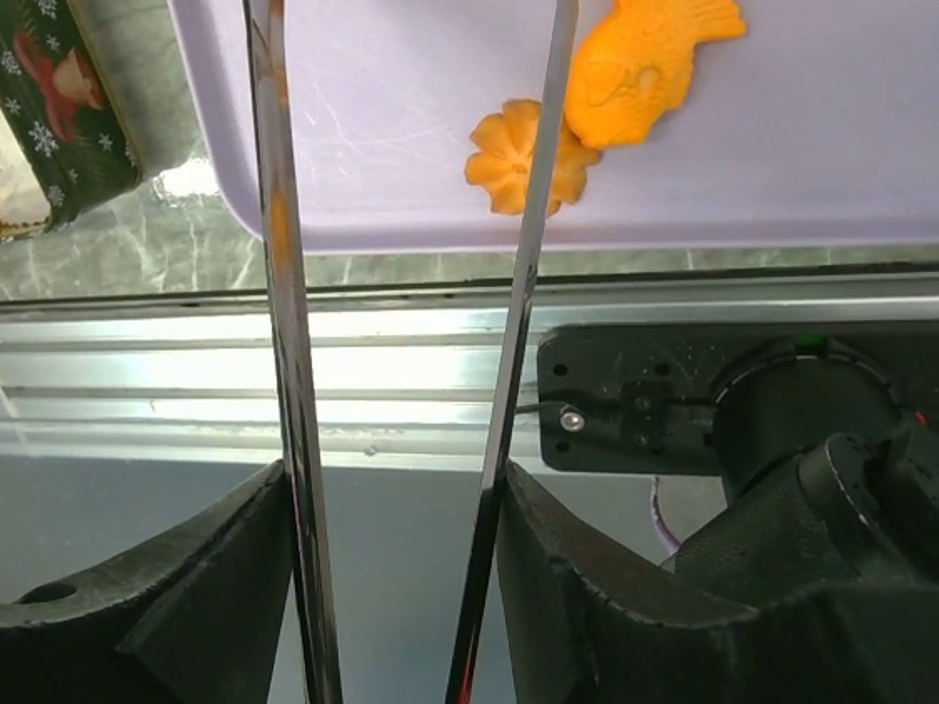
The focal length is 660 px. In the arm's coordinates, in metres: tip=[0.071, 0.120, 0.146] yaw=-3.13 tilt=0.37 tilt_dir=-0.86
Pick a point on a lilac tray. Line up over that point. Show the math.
Lilac tray: at (803, 137)
Going straight down, the gripper lands at: (490, 257)
Offset right in the picture ≈ 0.100 m
Offset up in the picture ≈ 0.049 m
Picture right, in the arm's axes = (cos(yaw), sin(yaw)) = (cos(-3.13), sin(-3.13)) = (-1.000, -0.012)
Picture up, in the arm's axes = (-sin(yaw), cos(yaw)) = (0.012, -1.000)
Move = offset right × picture right + offset up × picture up = 0.100 × (-1.000, -0.012) + 0.049 × (0.012, -1.000) = (-0.099, -0.050) m
Target = tip + move = (0.071, 0.120) + (-0.099, -0.050) = (-0.028, 0.070) m
Length of the move = √((-0.099)² + (-0.050)²) = 0.111 m
Lined up already (within 0.02 m)? 0.111 ≥ 0.02, so no
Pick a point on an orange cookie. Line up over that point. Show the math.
Orange cookie: at (632, 65)
Going straight down, the gripper lands at: (490, 257)
Offset right in the picture ≈ 0.042 m
Offset up in the picture ≈ 0.071 m
Picture right, in the arm's axes = (cos(yaw), sin(yaw)) = (cos(-3.13), sin(-3.13)) = (-1.000, -0.012)
Picture up, in the arm's axes = (-sin(yaw), cos(yaw)) = (0.012, -1.000)
Move = offset right × picture right + offset up × picture up = 0.042 × (-1.000, -0.012) + 0.071 × (0.012, -1.000) = (-0.041, -0.072) m
Target = tip + move = (0.071, 0.120) + (-0.041, -0.072) = (0.030, 0.048) m
Length of the move = √((-0.041)² + (-0.072)²) = 0.083 m
Lined up already (within 0.02 m)? 0.083 ≥ 0.02, so no
